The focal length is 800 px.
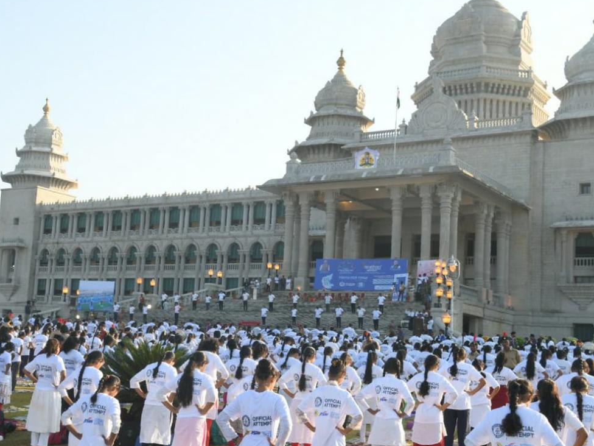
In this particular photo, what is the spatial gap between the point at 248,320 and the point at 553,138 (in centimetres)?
2263

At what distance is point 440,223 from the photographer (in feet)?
139

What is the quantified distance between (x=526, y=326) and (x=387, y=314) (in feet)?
42.9

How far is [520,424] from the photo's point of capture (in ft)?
24.2

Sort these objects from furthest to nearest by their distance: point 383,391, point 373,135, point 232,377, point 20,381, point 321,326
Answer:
point 373,135 → point 321,326 → point 20,381 → point 232,377 → point 383,391

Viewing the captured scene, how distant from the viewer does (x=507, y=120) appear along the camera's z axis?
50.1 meters

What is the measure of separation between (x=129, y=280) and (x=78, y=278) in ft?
17.1

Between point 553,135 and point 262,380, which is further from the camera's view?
point 553,135

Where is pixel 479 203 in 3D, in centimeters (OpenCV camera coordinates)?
(1027, -111, 4504)

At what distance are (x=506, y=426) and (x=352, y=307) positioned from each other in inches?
1251

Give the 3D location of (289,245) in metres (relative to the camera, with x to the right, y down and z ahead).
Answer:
(-0.46, 1.38, 48.27)

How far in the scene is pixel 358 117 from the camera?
58790mm

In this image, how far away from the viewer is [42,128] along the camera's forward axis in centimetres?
7447

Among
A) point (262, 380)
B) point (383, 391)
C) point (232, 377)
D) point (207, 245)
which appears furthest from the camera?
point (207, 245)

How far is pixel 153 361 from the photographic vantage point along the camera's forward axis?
15.2 metres

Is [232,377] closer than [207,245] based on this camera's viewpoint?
Yes

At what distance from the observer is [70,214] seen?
2863 inches

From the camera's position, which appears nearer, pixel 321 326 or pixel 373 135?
pixel 321 326

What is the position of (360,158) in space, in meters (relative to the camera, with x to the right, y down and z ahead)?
(3.57, -3.64, 44.93)

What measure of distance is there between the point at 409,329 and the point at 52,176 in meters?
48.1

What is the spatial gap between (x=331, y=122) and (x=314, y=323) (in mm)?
23427

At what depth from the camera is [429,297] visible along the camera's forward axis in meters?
38.3

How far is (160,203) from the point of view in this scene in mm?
68545
